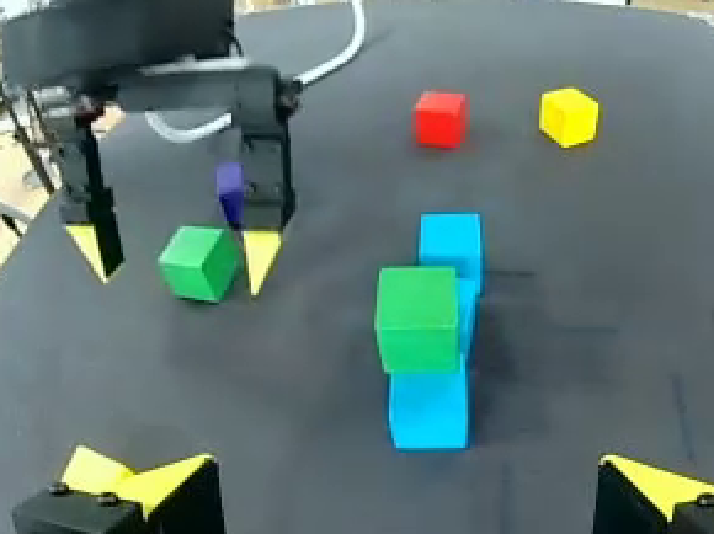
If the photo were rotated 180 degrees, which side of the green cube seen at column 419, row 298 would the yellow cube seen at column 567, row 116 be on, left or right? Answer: Left.
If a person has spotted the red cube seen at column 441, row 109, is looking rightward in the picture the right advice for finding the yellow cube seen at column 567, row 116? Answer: Yes.
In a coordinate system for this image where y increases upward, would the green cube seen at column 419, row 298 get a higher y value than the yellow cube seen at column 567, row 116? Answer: No.
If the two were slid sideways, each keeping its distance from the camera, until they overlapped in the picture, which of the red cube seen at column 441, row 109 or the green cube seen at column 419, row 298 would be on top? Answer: The green cube.
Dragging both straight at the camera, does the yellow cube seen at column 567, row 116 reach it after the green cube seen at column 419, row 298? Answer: Yes.
